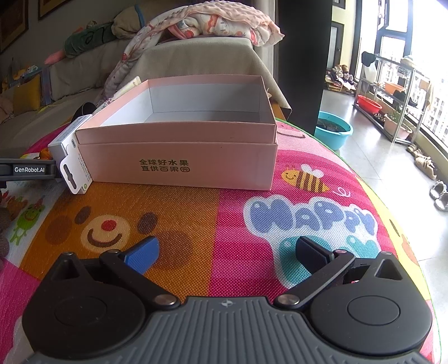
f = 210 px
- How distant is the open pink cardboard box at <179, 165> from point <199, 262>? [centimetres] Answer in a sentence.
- The Euclidean distance from point <199, 262> to the open pink cardboard box at <179, 165> measures 8.7 centimetres.
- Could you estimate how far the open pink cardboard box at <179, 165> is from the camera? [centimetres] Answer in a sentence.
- The scene depth at the open pink cardboard box at <179, 165> is 18.3 centimetres.
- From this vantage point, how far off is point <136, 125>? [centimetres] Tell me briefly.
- The distance from the camera to point <136, 125> is 15.9 centimetres.
